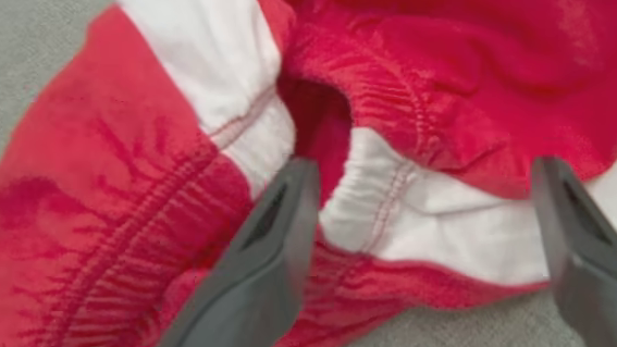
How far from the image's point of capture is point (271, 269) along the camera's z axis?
0.279 feet

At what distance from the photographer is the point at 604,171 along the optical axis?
0.371ft

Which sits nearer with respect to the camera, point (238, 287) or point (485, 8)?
point (238, 287)

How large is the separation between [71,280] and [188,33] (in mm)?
53

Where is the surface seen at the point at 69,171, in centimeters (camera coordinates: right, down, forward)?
(-4.5, -0.1, 11.8)

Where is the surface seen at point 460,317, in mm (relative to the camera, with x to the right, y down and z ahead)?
(39, 37, 141)

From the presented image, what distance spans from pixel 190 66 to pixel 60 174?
32 millimetres

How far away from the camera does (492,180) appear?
0.387 ft

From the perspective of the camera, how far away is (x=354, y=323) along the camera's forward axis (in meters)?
0.138

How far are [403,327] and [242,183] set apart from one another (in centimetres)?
5.9

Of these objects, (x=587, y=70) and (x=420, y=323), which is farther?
(x=420, y=323)

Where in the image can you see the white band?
(439, 231)

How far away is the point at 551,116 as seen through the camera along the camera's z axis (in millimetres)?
115

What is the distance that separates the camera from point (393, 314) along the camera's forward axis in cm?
14.2

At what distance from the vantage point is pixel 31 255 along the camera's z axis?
11.9 cm

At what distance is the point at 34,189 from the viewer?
0.120 meters

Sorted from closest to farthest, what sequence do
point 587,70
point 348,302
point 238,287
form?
point 238,287, point 587,70, point 348,302

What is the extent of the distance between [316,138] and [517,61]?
5.1 cm
